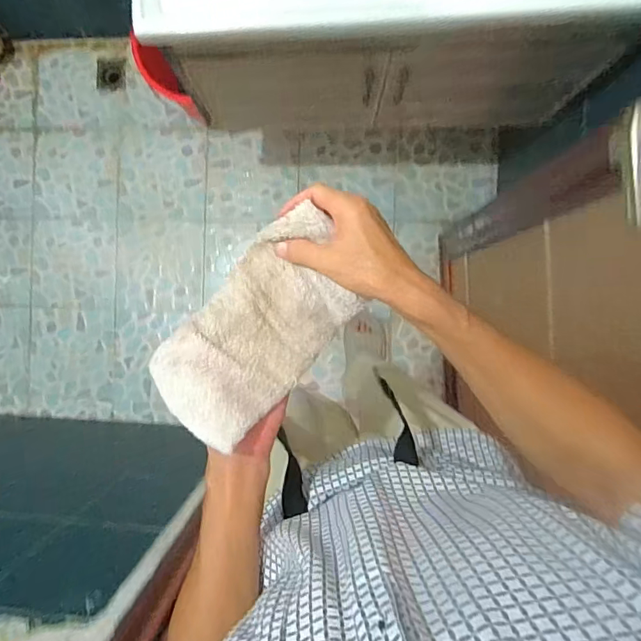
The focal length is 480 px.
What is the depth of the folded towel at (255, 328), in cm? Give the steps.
Edges: (331, 219), (165, 405)
True span ≈ 24.3 cm
Apparent span = √((331 − 165)² + (405 − 219)²) = 249 px
Distance from the camera = focal length × true span / apparent span = 480 × 24.3 / 249 = 46.8 cm
